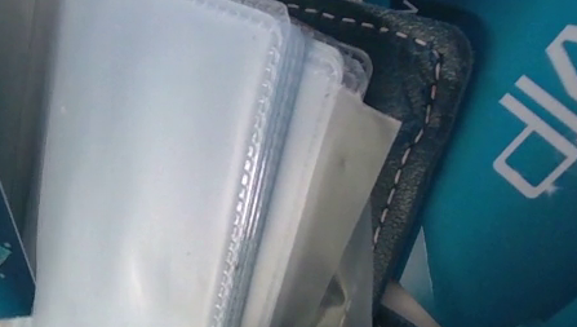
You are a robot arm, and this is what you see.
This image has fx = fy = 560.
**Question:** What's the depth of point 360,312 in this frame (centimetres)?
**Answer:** Roughly 8.0 cm from the viewpoint.

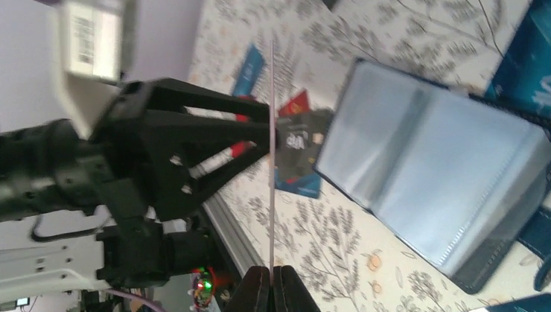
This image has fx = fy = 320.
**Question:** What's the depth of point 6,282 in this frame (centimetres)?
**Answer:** Roughly 34.1 cm from the viewpoint.

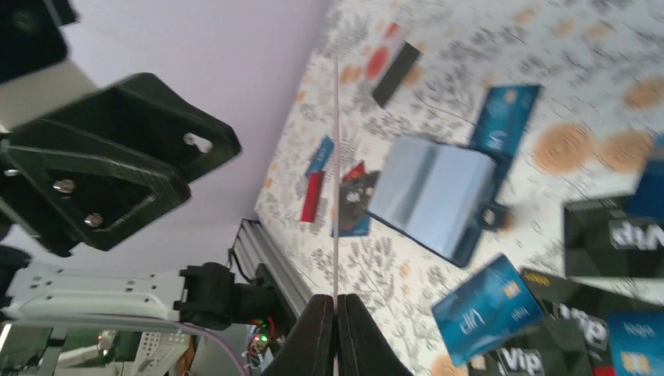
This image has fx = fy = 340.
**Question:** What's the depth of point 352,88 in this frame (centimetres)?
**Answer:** Roughly 54.4 cm from the viewpoint.

